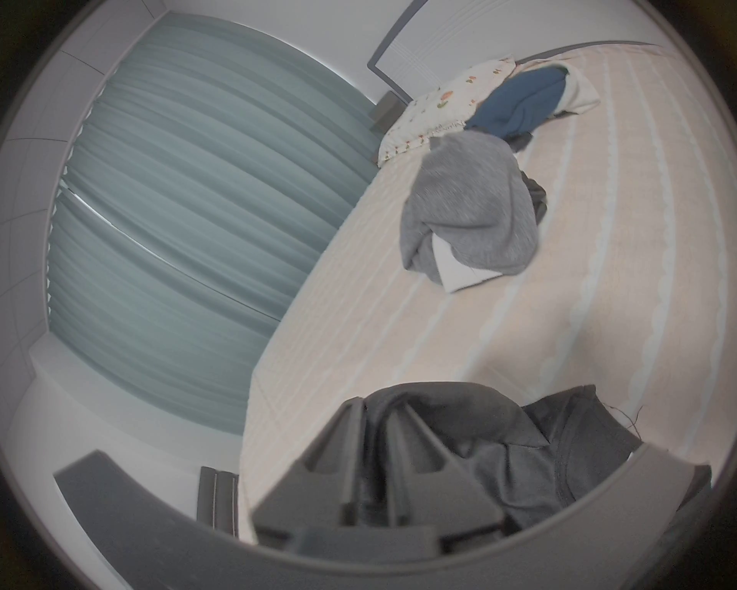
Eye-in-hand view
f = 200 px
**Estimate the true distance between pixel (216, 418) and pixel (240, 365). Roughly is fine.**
approx 32 inches

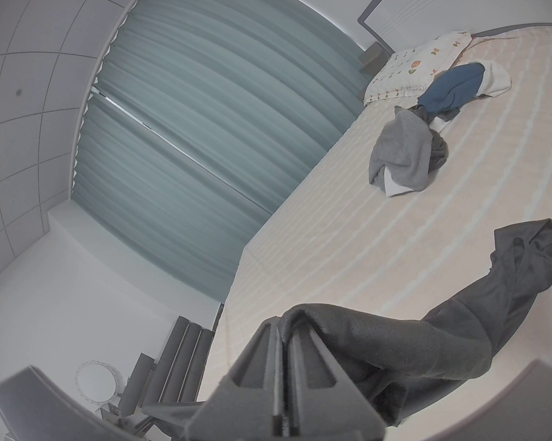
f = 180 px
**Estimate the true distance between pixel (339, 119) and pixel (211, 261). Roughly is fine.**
approx 81 inches

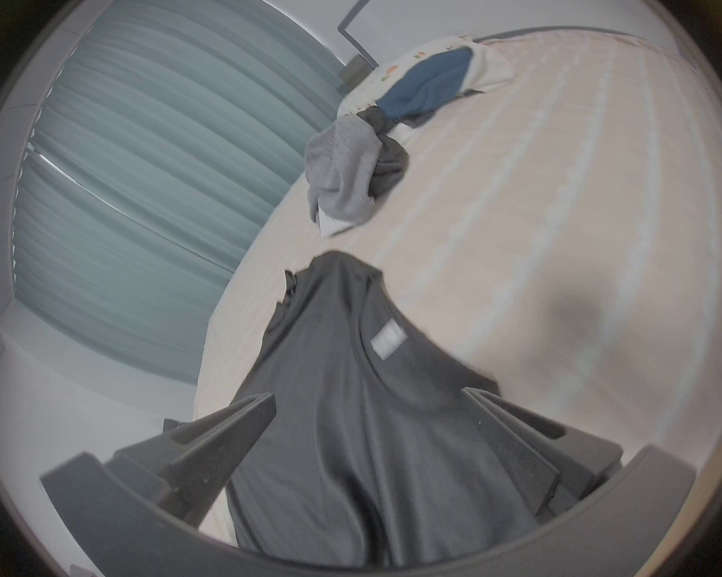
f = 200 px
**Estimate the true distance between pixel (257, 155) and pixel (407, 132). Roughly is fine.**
approx 47 inches

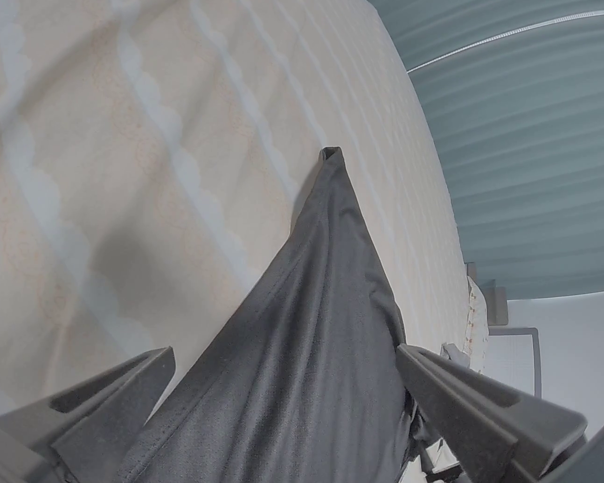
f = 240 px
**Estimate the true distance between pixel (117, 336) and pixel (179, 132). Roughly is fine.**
approx 5 inches

